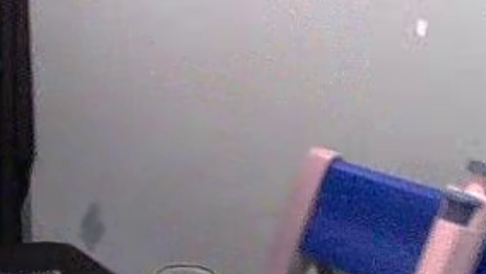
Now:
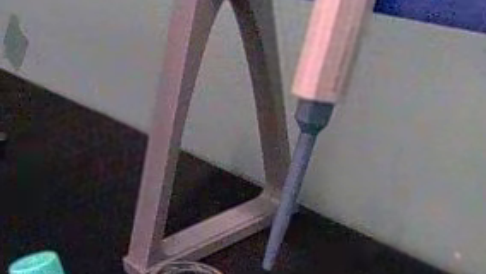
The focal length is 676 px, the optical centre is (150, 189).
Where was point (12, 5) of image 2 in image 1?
[95, 195]
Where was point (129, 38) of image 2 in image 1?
[205, 250]
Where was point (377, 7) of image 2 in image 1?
out of view
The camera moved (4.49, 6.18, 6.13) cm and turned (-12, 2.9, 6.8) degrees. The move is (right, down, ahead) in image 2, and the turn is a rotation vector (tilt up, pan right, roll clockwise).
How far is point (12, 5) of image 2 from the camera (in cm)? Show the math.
In image 1: (95, 195)
Lens distortion: small
With the camera's turn undone = (95, 195) rotated by (12, -2.9, -6.8) degrees = (52, 60)
Disparity in y = 60 - 5 = 55 px
Pixels from centre = 60 - 189 = -129 px
Depth = (focal length * move down - pixels from centre * move ahead) / disparity = (676 * 6.18 - (-129) * 6.13) / 55 = (4177.68 - (-790.77)) / 55 = 4968.45 / 55 = 90.3 cm
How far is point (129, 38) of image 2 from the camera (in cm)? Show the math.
In image 1: (205, 250)
Lens distortion: small
With the camera's turn undone = (205, 250) rotated by (12, -2.9, -6.8) degrees = (169, 103)
Disparity in y = 103 - 38 = 65 px
Pixels from centre = 103 - 189 = -86 px
Depth = (focal length * move down - pixels from centre * move ahead) / disparity = (676 * 6.18 - (-86) * 6.13) / 65 = (4177.68 - (-527.18)) / 65 = 4704.86 / 65 = 72.4 cm
